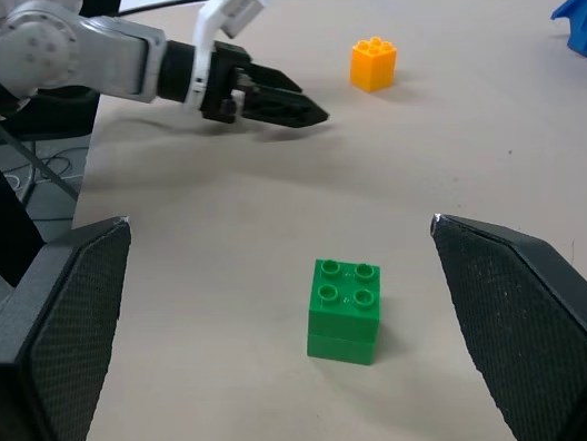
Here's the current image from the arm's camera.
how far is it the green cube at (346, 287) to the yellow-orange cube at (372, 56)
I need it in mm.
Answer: Straight line: 275 mm.
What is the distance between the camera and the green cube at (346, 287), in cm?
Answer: Maybe 20.3 cm.
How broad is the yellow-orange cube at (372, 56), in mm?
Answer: About 40 mm.
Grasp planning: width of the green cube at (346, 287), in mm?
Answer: That'd be about 30 mm.
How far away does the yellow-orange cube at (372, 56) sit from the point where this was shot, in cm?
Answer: Roughly 40.7 cm.
